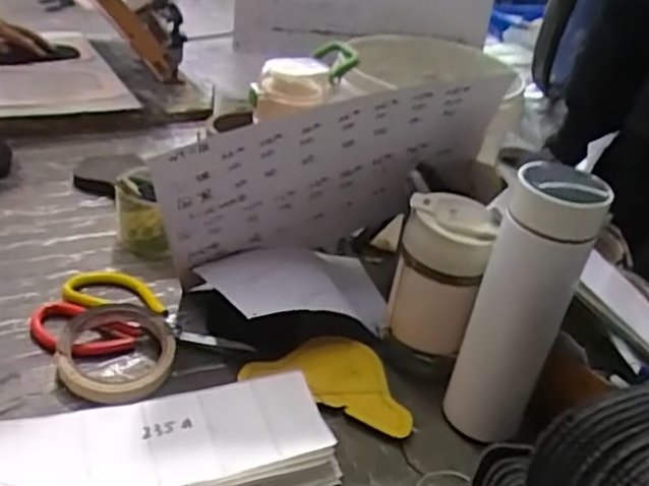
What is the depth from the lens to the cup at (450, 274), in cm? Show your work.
Opposite edges: (458, 195), (418, 351)
Real size across the line of sight ≈ 14.3 cm
Size in pixels = √((458 − 418)² + (351 − 195)²) = 161 px
Focal length ≈ 680 px
Depth = focal length × real size / size in pixels = 680 × 14.3 / 161 = 60.4 cm
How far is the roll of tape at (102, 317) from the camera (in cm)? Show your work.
Opposite edges: (54, 353), (175, 353)
Real size across the line of sight ≈ 10.1 cm
Size in pixels = 175 − 54 = 121 px
Depth = focal length × real size / size in pixels = 680 × 10.1 / 121 = 56.8 cm
